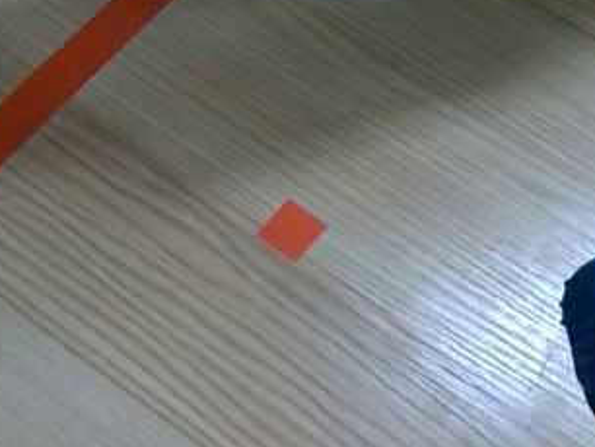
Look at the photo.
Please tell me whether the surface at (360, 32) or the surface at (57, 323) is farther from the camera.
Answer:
the surface at (360, 32)
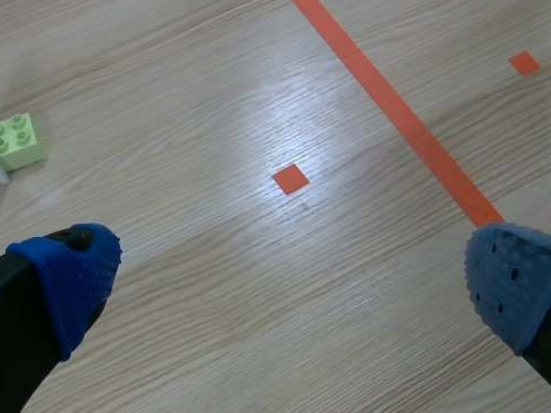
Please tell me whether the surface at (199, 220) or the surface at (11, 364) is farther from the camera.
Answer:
the surface at (199, 220)
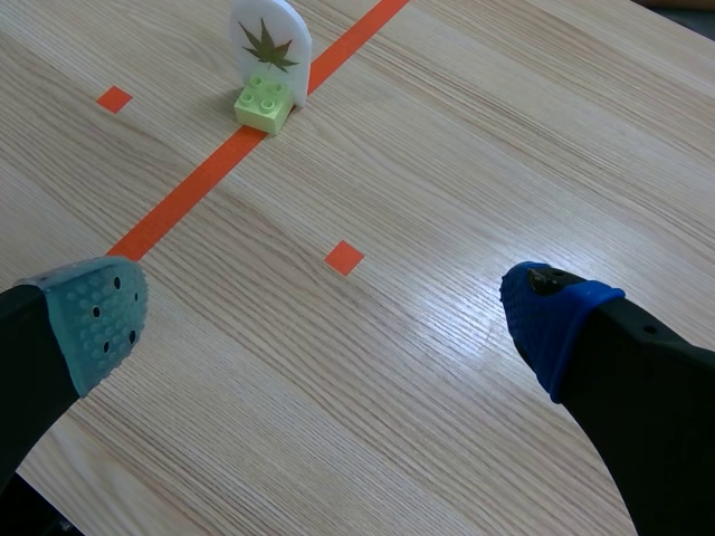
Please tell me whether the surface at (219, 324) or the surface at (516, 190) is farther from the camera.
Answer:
the surface at (516, 190)
